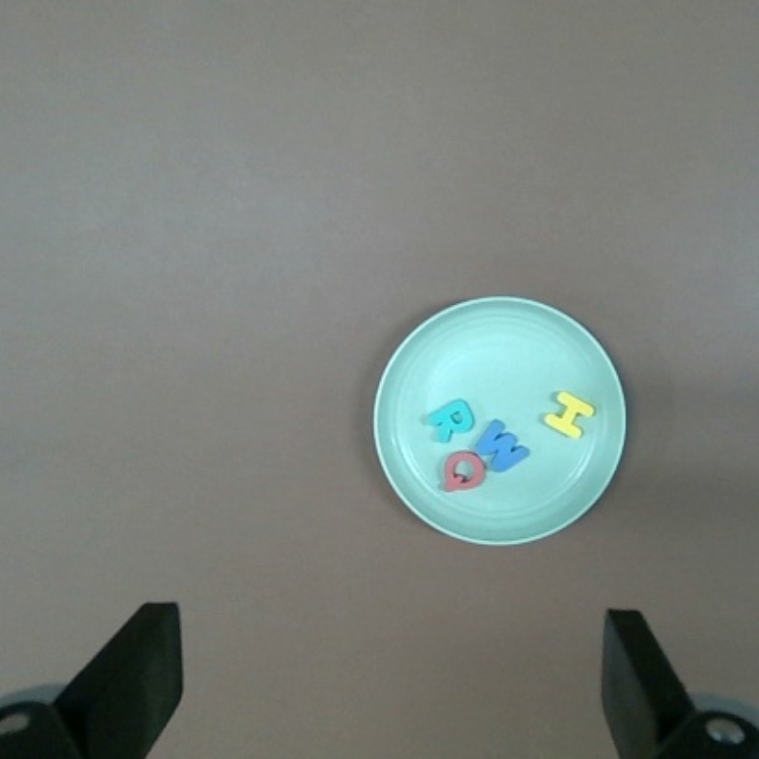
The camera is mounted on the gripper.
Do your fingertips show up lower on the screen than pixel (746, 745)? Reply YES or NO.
NO.
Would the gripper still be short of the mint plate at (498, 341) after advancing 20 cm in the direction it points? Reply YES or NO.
YES.
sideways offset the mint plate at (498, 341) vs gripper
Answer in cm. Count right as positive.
5.8
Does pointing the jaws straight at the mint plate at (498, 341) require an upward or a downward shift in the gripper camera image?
up
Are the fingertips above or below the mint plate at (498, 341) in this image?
Below.
